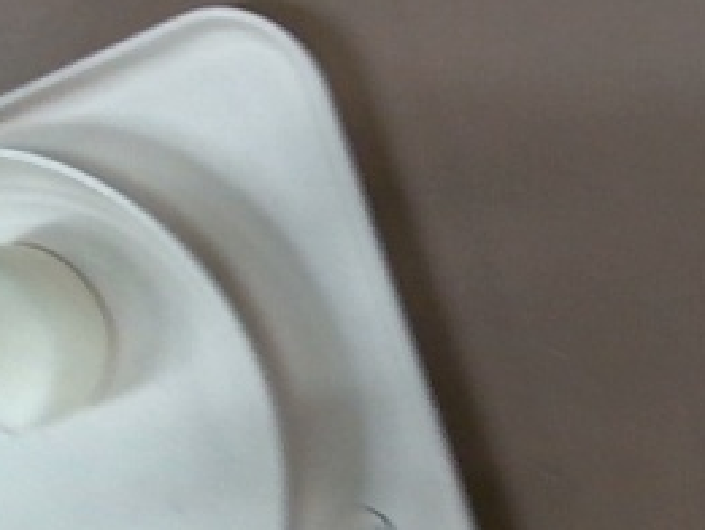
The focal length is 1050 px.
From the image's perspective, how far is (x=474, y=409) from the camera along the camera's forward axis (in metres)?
0.312

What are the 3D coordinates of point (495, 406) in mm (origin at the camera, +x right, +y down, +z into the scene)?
(43, 42, 309)

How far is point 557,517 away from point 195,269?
134mm

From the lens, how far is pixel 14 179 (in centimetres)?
34.1

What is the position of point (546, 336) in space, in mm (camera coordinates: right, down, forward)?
(57, 21, 300)

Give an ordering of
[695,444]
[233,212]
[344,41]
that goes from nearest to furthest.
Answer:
[695,444], [344,41], [233,212]

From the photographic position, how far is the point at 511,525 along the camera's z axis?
313mm

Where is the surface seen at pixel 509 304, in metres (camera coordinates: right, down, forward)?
(0.046, 0.012, 0.302)

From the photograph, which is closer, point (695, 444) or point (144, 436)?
point (695, 444)

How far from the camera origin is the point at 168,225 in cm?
33.7

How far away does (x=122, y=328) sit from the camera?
1.121 feet

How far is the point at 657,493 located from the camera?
0.294m

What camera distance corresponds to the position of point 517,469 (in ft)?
1.015

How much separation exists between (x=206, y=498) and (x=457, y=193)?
13.1cm

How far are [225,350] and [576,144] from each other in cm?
12.6

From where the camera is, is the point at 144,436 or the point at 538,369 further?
the point at 144,436

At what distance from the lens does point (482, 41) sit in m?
0.293

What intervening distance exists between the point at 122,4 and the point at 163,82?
0.092 ft

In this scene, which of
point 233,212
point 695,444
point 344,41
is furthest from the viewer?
point 233,212

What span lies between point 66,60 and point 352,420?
147 mm

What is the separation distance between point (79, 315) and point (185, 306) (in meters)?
0.032

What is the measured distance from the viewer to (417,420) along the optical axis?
0.314m
